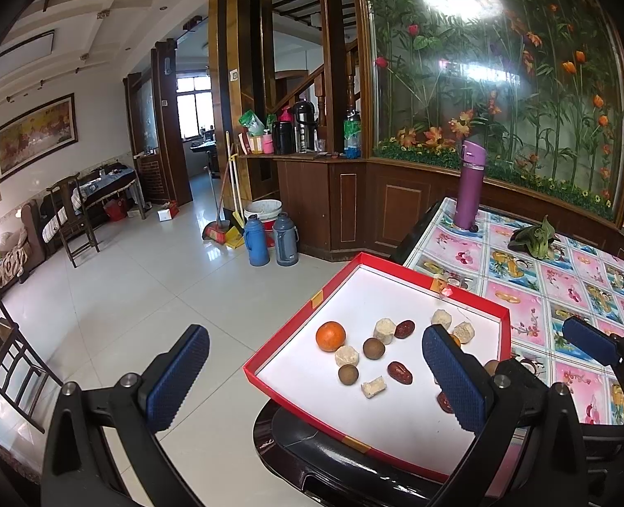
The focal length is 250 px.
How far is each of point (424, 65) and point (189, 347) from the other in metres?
1.61

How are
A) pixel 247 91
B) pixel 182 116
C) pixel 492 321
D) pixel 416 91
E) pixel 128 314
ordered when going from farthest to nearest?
pixel 182 116 → pixel 247 91 → pixel 128 314 → pixel 416 91 → pixel 492 321

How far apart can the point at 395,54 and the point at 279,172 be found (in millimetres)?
1120

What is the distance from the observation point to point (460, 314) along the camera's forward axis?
12.47 inches

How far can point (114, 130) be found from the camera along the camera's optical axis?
10.023 feet

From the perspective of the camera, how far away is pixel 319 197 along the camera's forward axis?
160.6 centimetres

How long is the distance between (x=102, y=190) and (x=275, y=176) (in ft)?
7.55

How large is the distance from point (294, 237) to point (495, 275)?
1.43m

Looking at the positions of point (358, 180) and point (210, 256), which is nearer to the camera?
point (358, 180)

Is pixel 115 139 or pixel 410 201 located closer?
pixel 410 201

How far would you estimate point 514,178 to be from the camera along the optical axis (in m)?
1.04

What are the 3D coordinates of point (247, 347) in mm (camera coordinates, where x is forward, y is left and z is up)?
(1193, 327, -478)

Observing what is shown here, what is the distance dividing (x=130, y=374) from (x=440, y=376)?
4.57 inches

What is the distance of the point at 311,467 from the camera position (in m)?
0.17

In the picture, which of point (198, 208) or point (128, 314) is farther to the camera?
point (198, 208)

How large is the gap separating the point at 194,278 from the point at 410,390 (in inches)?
69.95

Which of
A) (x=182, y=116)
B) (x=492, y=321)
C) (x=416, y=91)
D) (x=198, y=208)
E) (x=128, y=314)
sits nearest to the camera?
(x=492, y=321)

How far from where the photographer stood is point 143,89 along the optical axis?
2776 millimetres

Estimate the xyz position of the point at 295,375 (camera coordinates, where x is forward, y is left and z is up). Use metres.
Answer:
(0.248, 0.018, -0.130)

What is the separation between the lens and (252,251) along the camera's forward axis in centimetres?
175.4

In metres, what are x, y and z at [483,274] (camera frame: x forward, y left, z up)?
(0.400, -0.327, -0.040)

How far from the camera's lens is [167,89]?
7.948ft

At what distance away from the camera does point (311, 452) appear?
0.587 ft
